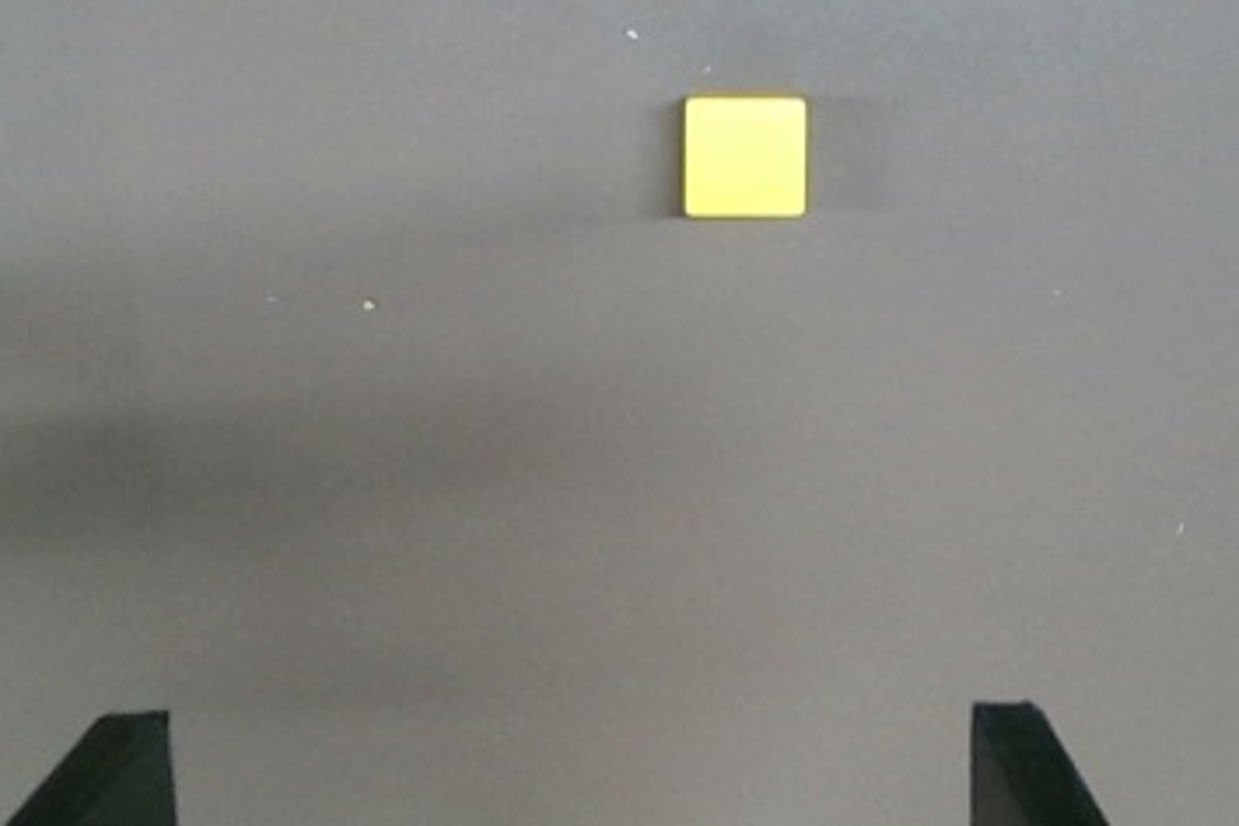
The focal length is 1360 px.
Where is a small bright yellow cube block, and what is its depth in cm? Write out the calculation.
Position in the image: (743, 138)
Opposite edges: (684, 155), (806, 155)
Apparent size = 806 - 684 = 122 px
Actual size ≈ 5.0 cm
Depth = focal length · actual size / apparent size = 1360 · 5.0 / 122 = 55.7 cm
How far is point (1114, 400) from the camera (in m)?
0.623
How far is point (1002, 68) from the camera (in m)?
0.599
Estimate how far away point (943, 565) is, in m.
0.639
